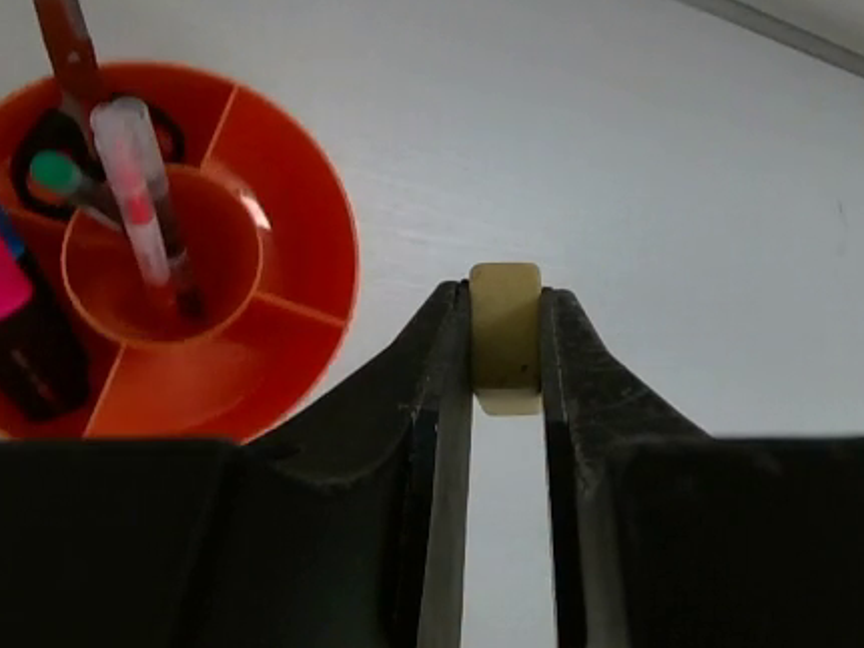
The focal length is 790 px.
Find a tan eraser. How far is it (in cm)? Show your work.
Location: (506, 332)
Opposite edges: (506, 263), (506, 416)
Size in the image = 416 - 263 = 153 px
True size ≈ 2.7 cm
Depth = focal length × true size / size in the image = 790 × 2.7 / 153 = 13.9 cm
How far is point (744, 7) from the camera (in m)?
0.59
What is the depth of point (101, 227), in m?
0.26
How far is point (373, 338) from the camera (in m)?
0.41
